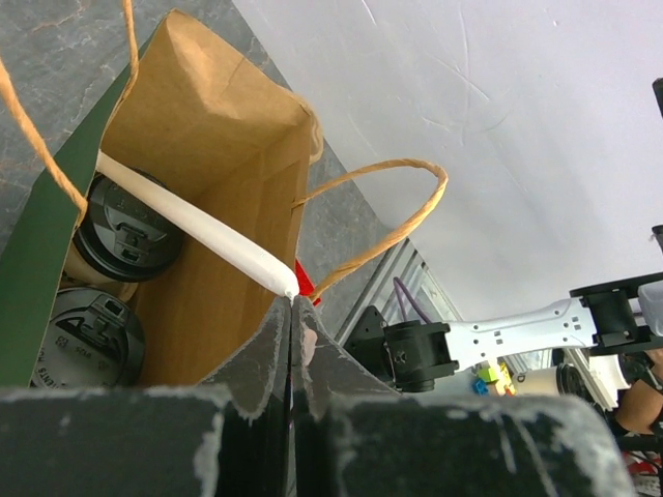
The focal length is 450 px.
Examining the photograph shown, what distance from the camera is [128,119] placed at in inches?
12.16

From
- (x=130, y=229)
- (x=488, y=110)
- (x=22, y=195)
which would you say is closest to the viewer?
(x=130, y=229)

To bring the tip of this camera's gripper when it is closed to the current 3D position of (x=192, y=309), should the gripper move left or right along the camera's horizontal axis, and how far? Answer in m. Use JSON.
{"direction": "left", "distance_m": 0.083}

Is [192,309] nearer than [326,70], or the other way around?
[192,309]

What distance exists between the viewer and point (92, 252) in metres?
0.30

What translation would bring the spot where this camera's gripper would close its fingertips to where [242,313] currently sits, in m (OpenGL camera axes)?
(-0.038, -0.018, -0.108)

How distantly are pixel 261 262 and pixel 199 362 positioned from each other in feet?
0.45

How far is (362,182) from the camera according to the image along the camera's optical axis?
2.697 ft

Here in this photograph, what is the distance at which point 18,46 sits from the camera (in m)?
0.44

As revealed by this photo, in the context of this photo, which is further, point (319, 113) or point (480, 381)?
point (480, 381)

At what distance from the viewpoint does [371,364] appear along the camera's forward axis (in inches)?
23.96

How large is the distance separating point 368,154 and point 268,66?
0.23 m

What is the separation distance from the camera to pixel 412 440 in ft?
0.10

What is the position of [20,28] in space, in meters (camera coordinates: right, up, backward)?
(-0.326, 0.231, -0.442)

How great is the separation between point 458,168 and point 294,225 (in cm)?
56.8

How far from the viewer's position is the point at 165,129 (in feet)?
1.03

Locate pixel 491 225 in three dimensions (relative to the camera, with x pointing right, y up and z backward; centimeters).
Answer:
(27.7, 4.1, -80.4)

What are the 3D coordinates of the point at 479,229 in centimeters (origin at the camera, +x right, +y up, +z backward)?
(26.1, 3.4, -81.9)

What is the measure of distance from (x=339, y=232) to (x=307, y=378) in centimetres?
65.8

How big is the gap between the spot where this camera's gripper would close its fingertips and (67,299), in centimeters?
20.9

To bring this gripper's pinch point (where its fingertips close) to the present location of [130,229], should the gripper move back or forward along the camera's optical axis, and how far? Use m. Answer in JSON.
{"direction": "forward", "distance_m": 0.167}

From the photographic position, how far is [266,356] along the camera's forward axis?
92 millimetres

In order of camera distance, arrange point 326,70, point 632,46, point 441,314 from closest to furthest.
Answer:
point 632,46 < point 326,70 < point 441,314

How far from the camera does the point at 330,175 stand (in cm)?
77.0

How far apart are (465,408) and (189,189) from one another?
0.36m

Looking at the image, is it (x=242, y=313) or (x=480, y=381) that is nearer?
(x=242, y=313)

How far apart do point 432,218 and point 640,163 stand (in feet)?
1.04
